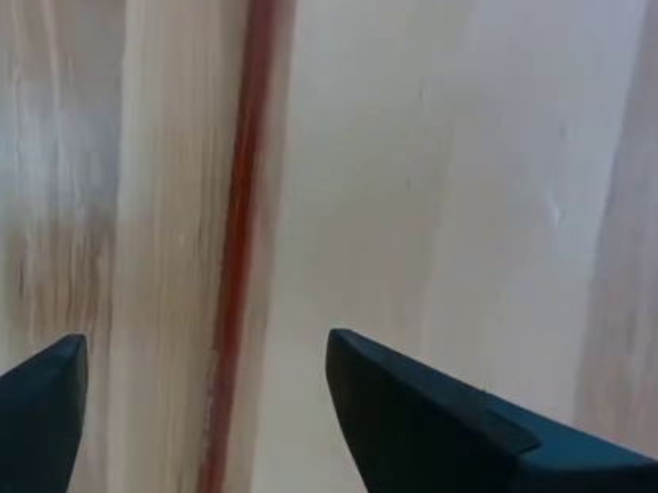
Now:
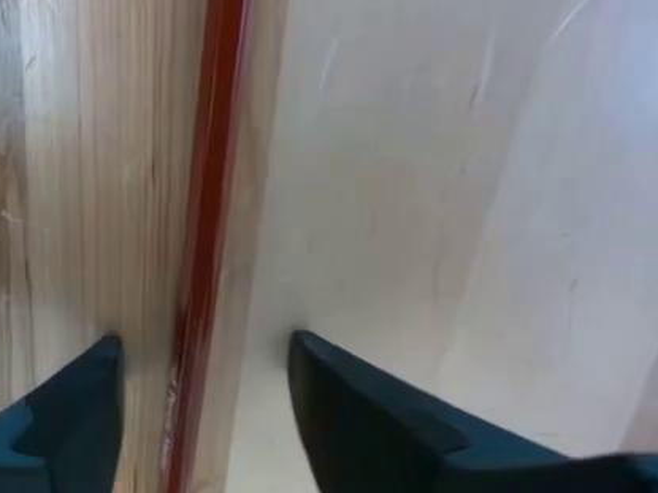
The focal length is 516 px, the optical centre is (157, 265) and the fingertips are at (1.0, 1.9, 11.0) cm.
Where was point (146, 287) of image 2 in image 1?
[191, 318]
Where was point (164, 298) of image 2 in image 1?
[206, 327]
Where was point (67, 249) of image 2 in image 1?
[138, 288]
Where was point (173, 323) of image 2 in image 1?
[211, 345]
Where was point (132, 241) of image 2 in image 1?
[182, 284]
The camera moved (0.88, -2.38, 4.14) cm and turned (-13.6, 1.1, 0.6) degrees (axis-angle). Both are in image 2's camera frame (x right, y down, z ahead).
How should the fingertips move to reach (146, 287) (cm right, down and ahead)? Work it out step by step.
In image 1: (191, 318)
Lens distortion: small
Corrected for the turn = (191, 318) rotated by (13.6, -1.1, -0.6) degrees = (181, 195)
Shift in y = 195 - 287 = -92 px
Pixels from centre = 195 - 265 = -70 px
Depth = (focal length · move down - pixels from centre · move ahead) / shift = (516 · (-2.38) - (-70) · 4.14) / (-92) = (-1228.08 - (-289.8)) / (-92) = -938.28 / (-92) = 10.2 cm
Right of the camera = (x - centre x) · depth / focal length = (146 - 157) · 10.2 / 516 = -0.2 cm
Down from the camera = (y - centre y) · depth / focal length = (287 - 265) · 10.2 / 516 = 0.4 cm
From the fingertips = (right, down, depth) - fingertips = (-0.2, 0.4, 10.2) - (1.0, 1.9, 11.0) = (-1.2, -1.5, -0.8) cm
Between the fingers? maybe
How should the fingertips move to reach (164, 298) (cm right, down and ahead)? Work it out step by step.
In image 1: (206, 327)
Lens distortion: small
Corrected for the turn = (206, 327) rotated by (13.6, -1.1, -0.6) degrees = (196, 203)
Shift in y = 203 - 298 = -95 px
Pixels from centre = 203 - 265 = -62 px
Depth = (focal length · move down - pixels from centre · move ahead) / shift = (516 · (-2.38) - (-62) · 4.14) / (-95) = (-1228.08 - (-256.68)) / (-95) = -971.4 / (-95) = 10.2 cm
Right of the camera = (x - centre x) · depth / focal length = (164 - 157) · 10.2 / 516 = 0.1 cm
Down from the camera = (y - centre y) · depth / focal length = (298 - 265) · 10.2 / 516 = 0.7 cm
From the fingertips = (right, down, depth) - fingertips = (0.1, 0.7, 10.2) - (1.0, 1.9, 11.0) = (-0.9, -1.2, -0.8) cm
Between the fingers? maybe
